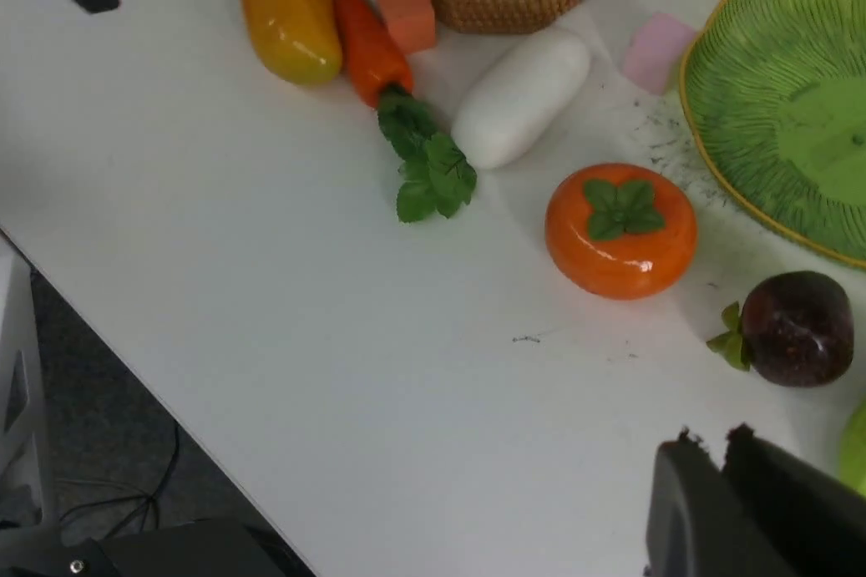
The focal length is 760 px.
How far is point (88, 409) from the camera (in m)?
1.30
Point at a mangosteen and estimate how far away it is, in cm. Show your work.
Position in the image: (797, 327)
Edges: (768, 380), (811, 272)
Span in pixels = √((811 - 768)² + (380 - 272)²) = 116 px
True span ≈ 6.2 cm
Depth = focal length × true span / span in pixels = 760 × 6.2 / 116 = 40.6 cm
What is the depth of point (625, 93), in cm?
54.0
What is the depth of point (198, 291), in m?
0.49
